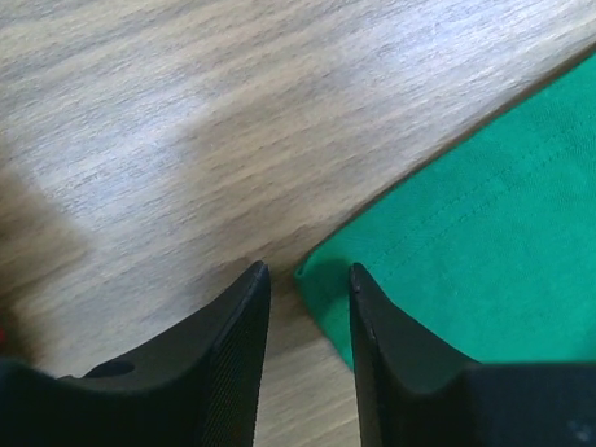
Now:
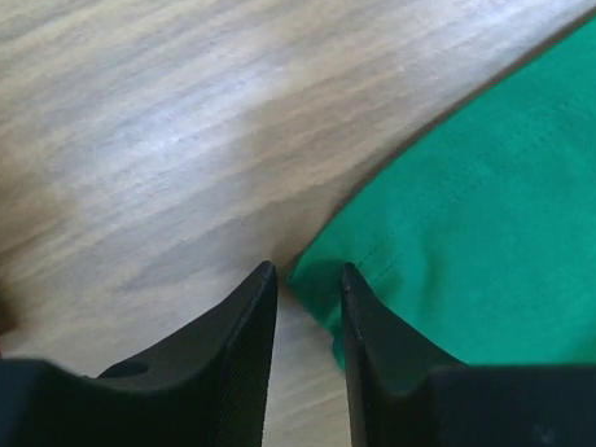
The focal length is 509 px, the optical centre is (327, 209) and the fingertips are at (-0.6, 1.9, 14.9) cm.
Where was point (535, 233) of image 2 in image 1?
[542, 245]
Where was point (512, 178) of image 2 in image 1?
[524, 194]
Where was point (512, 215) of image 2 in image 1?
[522, 228]
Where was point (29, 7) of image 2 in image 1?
[65, 35]
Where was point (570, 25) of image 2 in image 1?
[573, 59]
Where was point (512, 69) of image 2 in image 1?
[524, 96]
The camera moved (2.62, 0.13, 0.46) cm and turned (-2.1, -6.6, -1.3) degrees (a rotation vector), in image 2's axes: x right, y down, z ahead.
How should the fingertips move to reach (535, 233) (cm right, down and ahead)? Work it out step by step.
Match in image 1: (542, 245)
Lens distortion: small
Corrected for the turn = (542, 245) rotated by (2.1, 6.6, 1.3) degrees = (614, 234)
Parallax in x = 614 - 535 = 79 px
Pixels from centre = 614 - 327 = 287 px
Depth = (focal length * move right - pixels from centre * move ahead) / parallax = (509 * 2.62 - 287 * 0.46) / 79 = (1333.58 - 132.02) / 79 = 1201.56 / 79 = 15.2 cm
Right of the camera = (x - centre x) * depth / focal length = (535 - 327) * 15.2 / 509 = 6.2 cm
Down from the camera = (y - centre y) * depth / focal length = (233 - 209) * 15.2 / 509 = 0.7 cm
From the fingertips = (right, down, depth) - fingertips = (6.2, 0.7, 15.2) - (-0.6, 1.9, 14.9) = (6.8, -1.2, 0.3) cm
Between the fingers? no
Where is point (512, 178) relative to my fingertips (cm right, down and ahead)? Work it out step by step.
Match in image 1: (524, 194)
Lens distortion: small
Corrected for the turn = (524, 194) rotated by (2.1, 6.6, 1.3) degrees = (596, 179)
Parallax in x = 596 - 512 = 84 px
Pixels from centre = 596 - 327 = 269 px
Depth = (focal length * move right - pixels from centre * move ahead) / parallax = (509 * 2.62 - 269 * 0.46) / 84 = (1333.58 - 123.74) / 84 = 1209.84 / 84 = 14.4 cm
Right of the camera = (x - centre x) * depth / focal length = (512 - 327) * 14.4 / 509 = 5.2 cm
Down from the camera = (y - centre y) * depth / focal length = (178 - 209) * 14.4 / 509 = -0.9 cm
From the fingertips = (right, down, depth) - fingertips = (5.2, -0.9, 14.4) - (-0.6, 1.9, 14.9) = (5.8, -2.8, -0.5) cm
Between the fingers? no
